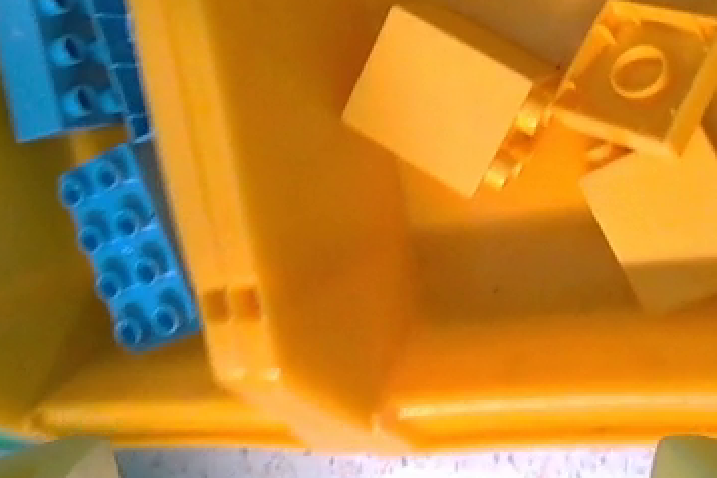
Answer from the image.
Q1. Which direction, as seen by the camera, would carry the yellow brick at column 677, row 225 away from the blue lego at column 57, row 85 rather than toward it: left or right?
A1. right

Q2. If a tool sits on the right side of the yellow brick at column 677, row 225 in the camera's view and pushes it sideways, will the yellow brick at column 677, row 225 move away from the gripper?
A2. no

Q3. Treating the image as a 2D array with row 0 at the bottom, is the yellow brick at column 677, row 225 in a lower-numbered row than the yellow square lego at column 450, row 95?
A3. yes

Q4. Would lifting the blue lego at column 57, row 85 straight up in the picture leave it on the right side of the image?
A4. no

